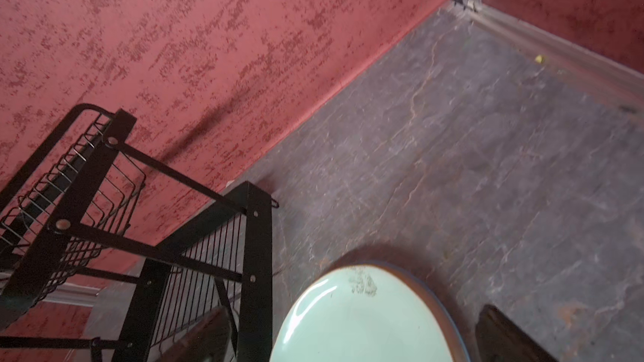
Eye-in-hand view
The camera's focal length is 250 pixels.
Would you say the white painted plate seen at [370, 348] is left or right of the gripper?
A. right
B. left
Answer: A. right
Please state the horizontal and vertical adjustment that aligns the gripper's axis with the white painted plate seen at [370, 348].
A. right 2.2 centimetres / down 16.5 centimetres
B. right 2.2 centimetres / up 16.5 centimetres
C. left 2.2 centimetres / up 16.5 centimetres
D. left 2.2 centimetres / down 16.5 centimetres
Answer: A. right 2.2 centimetres / down 16.5 centimetres
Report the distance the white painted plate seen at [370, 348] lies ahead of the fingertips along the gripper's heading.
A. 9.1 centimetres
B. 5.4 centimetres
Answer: A. 9.1 centimetres
